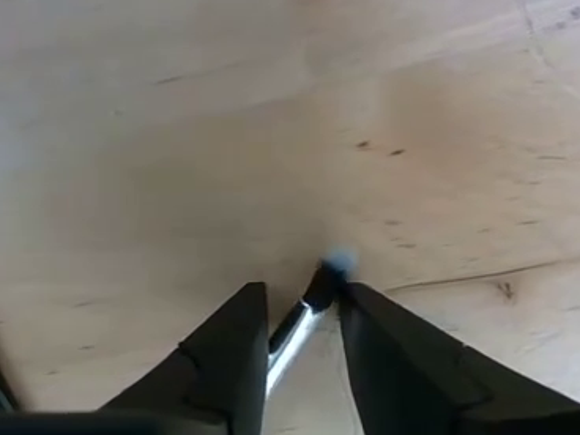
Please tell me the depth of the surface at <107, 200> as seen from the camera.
9.4 centimeters
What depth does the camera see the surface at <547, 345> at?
10.7 centimeters
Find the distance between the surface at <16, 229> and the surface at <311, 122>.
5.9 centimeters
